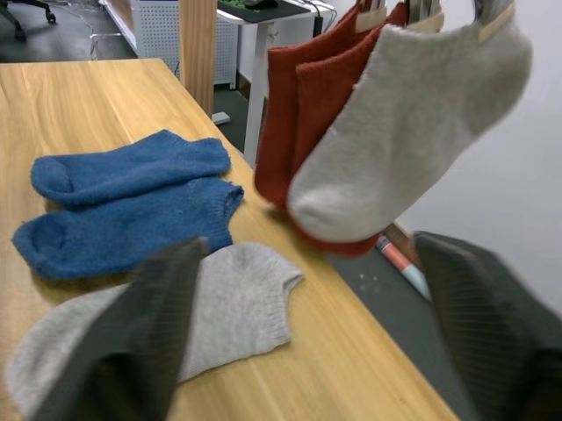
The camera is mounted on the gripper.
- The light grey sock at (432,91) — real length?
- 16.8cm
